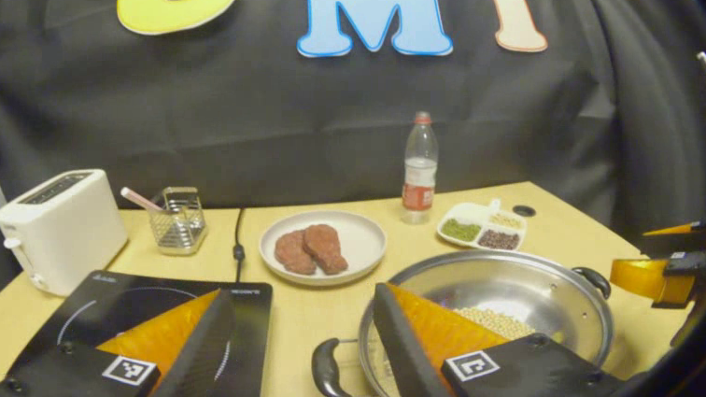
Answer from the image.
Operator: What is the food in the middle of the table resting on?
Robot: The brown pieces of food are on a round, pale plate.
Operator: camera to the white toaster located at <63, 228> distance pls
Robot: Maybe 289 millimeters.
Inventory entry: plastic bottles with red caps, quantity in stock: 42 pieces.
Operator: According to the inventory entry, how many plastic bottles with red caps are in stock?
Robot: There are 42 pieces in stock.
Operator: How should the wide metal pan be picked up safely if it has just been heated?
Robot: Lift it by its two black side handles, keeping it level.
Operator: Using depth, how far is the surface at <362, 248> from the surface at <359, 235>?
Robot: I get 39 millimeters.
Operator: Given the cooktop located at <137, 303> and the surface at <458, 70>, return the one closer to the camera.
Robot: The cooktop located at <137, 303> is closer to the camera.
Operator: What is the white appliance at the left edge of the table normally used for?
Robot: Toasting bread
